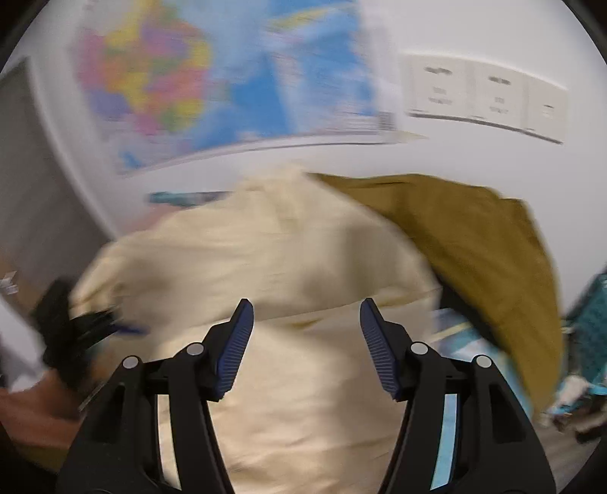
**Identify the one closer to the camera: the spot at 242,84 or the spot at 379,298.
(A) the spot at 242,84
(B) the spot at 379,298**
B

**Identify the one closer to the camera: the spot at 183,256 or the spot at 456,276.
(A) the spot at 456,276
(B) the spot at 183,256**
A

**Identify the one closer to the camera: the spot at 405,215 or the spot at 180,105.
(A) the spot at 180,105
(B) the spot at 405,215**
B

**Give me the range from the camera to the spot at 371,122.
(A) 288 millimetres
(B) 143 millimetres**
A

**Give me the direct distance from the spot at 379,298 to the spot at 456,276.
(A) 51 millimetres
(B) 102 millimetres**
B

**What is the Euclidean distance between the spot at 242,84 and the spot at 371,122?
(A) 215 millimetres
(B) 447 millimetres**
A

